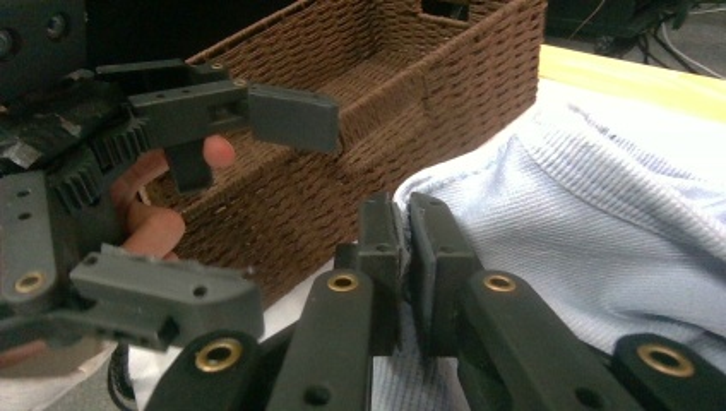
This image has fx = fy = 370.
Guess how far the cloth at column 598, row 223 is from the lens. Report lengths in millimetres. 102
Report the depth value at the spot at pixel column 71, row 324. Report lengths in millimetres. 82
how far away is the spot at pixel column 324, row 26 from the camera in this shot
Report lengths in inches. 19
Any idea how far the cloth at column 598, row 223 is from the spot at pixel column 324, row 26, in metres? 0.47
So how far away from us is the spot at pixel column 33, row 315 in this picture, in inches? 3
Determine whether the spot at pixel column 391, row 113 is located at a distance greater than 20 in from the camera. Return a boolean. False
